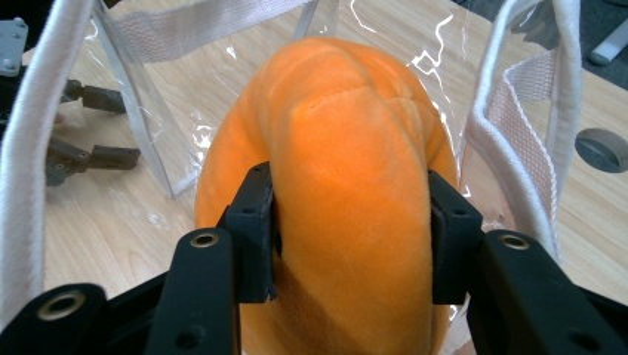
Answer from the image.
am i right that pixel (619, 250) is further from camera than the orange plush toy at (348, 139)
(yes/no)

Yes.

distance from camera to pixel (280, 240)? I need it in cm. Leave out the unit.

8.4

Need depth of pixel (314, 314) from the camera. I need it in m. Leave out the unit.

0.078

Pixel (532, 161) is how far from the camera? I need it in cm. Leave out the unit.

13.2

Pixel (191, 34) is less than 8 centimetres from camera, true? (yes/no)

No.

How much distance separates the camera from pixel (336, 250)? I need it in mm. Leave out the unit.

74

